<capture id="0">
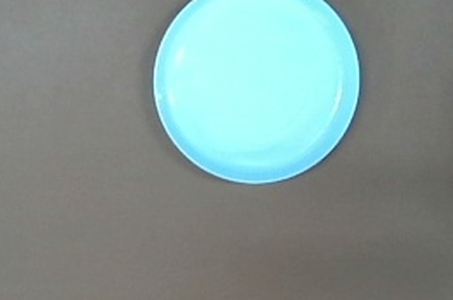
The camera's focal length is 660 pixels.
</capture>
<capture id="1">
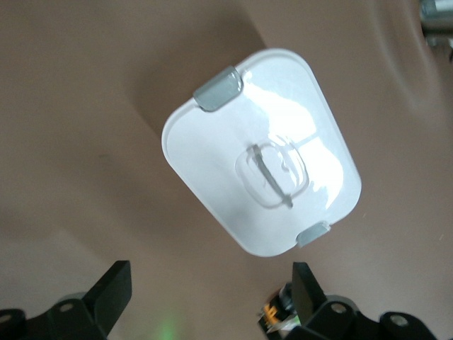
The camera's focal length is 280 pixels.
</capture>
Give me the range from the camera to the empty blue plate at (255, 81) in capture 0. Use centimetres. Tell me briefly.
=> 61 centimetres.
